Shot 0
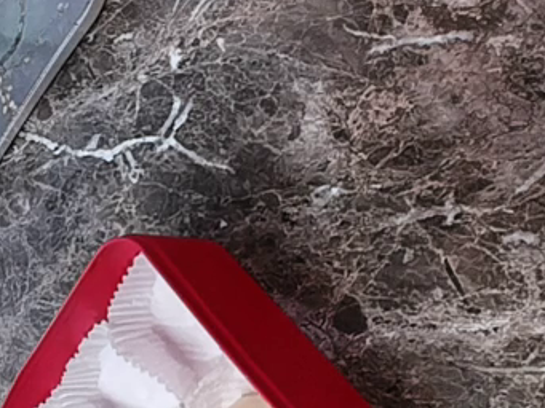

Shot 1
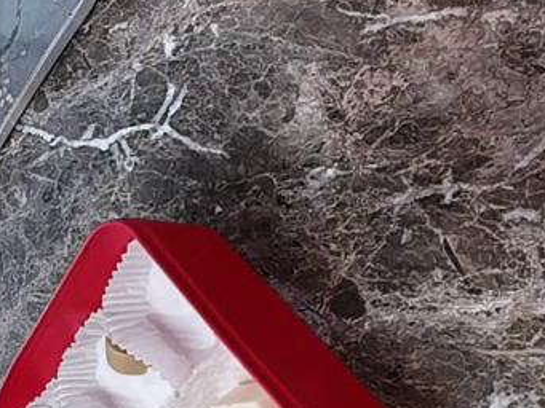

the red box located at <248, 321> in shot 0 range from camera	217 mm.
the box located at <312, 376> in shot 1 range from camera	197 mm.
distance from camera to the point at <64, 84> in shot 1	335 mm.
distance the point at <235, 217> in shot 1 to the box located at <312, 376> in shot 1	92 mm.
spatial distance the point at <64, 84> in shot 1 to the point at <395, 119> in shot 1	220 mm.
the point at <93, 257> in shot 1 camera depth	236 mm.
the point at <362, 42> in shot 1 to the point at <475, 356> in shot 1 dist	141 mm.
